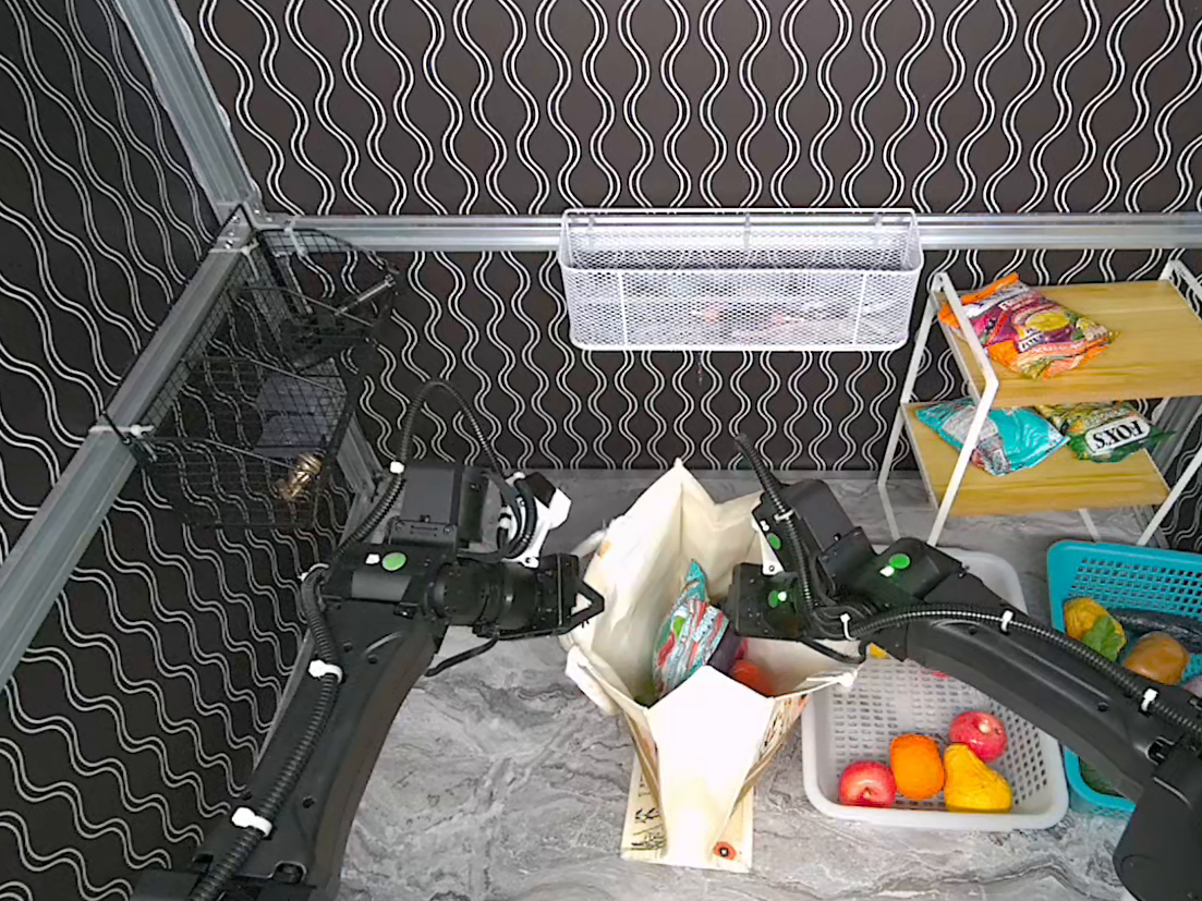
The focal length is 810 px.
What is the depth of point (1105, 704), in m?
0.498
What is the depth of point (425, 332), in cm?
108.9
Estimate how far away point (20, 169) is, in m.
0.643
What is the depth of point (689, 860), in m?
0.862
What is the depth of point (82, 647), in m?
0.708
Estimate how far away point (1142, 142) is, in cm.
88.9
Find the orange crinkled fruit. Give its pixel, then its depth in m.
(918, 758), 0.882 m
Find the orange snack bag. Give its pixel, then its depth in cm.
(1021, 328), 85.5 cm
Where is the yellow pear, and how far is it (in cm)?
(971, 784), 86.0 cm
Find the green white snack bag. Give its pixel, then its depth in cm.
(1094, 429), 101.3 cm
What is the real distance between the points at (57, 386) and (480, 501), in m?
0.370
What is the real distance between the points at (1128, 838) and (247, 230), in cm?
103.4
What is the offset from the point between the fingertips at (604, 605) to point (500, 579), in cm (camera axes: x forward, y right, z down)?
-12.2, -6.8, -2.8
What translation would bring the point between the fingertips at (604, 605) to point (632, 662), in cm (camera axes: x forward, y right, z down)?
13.1, 1.5, 7.2
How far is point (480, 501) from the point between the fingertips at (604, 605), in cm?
18.3
